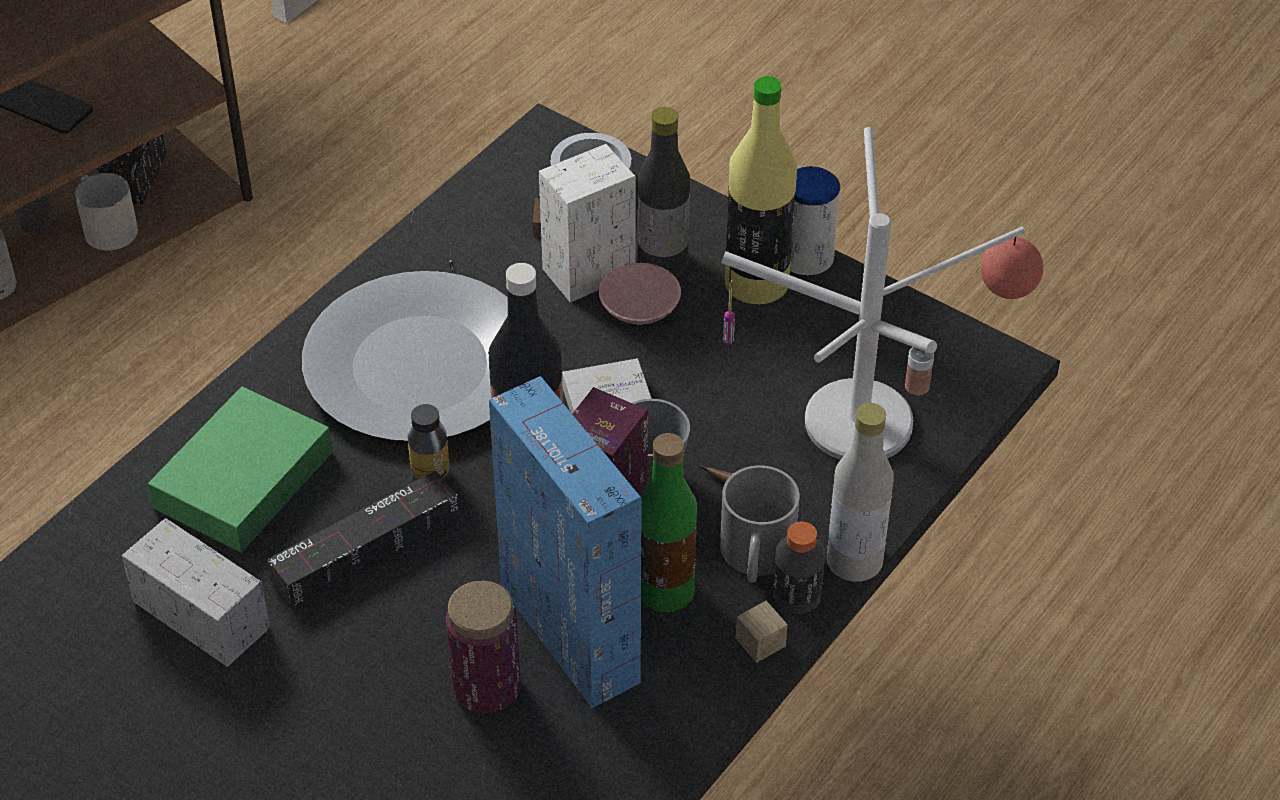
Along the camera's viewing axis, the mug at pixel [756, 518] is 2.5 m out.
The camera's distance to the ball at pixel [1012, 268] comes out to 2.5 m.
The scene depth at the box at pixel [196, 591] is 2.4 m.
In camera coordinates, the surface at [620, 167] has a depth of 2.7 m.
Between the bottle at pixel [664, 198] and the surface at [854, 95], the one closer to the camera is the bottle at pixel [664, 198].
